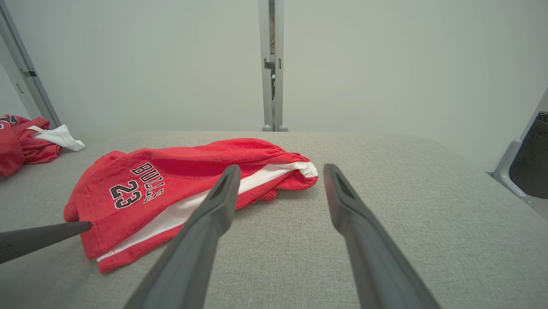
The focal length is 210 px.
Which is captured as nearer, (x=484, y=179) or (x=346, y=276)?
(x=346, y=276)

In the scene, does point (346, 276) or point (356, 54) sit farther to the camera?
point (356, 54)

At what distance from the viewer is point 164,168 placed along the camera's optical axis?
0.973 ft

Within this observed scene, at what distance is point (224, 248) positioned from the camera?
24.4 centimetres

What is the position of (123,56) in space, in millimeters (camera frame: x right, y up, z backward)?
(-587, 381, -802)

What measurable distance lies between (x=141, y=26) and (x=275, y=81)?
0.526 meters

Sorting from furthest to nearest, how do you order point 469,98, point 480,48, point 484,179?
point 469,98
point 480,48
point 484,179

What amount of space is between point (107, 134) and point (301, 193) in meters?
0.522

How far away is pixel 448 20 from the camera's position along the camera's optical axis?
0.674 meters

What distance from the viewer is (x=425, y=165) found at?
1.284 ft

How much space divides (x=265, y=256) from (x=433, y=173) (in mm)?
332

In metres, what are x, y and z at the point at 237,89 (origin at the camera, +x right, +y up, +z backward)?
(-0.145, 0.261, -0.851)

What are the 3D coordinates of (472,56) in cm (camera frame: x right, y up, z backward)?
(70.1, 34.6, -71.5)

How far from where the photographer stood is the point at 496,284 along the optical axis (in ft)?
0.679

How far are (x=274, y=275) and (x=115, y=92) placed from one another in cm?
101.2

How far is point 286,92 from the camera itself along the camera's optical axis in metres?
0.844

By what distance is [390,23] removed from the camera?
2.292 feet

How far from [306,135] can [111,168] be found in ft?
1.237

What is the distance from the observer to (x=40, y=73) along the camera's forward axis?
842 millimetres

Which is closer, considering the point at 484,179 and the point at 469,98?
the point at 484,179

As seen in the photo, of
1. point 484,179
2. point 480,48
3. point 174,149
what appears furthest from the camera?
point 480,48

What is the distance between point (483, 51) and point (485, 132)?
1.105ft

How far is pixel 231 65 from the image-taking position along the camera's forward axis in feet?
2.653
